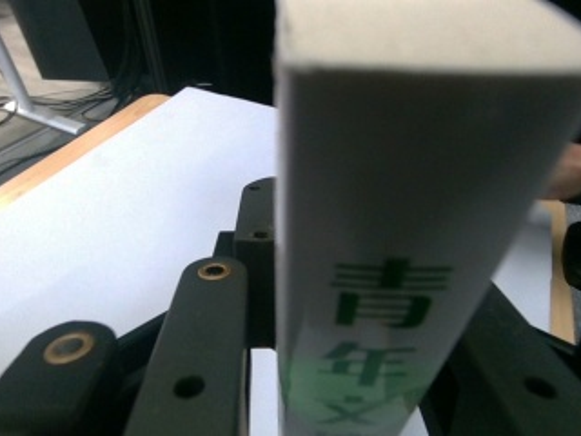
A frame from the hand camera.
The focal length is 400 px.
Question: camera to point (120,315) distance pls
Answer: 30.7 centimeters

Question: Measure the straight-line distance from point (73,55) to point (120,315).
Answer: 183.8 centimeters

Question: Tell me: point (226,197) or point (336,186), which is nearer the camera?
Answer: point (336,186)

